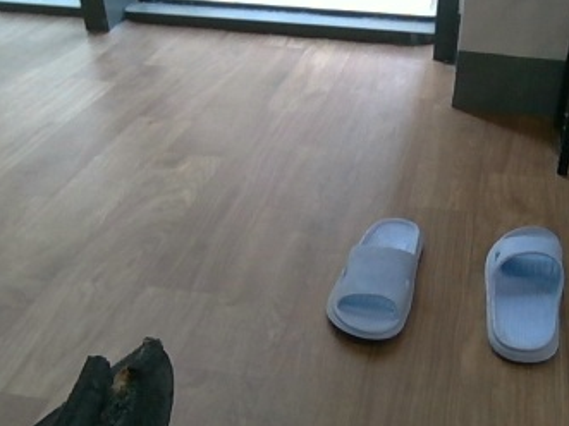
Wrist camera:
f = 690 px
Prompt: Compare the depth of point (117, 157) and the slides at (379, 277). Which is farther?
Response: point (117, 157)

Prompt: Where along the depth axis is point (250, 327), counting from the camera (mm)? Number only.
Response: 827

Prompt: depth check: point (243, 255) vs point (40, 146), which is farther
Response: point (40, 146)

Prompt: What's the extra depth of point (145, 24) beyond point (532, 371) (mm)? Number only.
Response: 1152

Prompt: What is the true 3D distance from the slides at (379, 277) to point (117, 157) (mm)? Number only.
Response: 593

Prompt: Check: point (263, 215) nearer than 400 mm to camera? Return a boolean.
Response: false

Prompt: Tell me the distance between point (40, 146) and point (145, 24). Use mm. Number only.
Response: 706

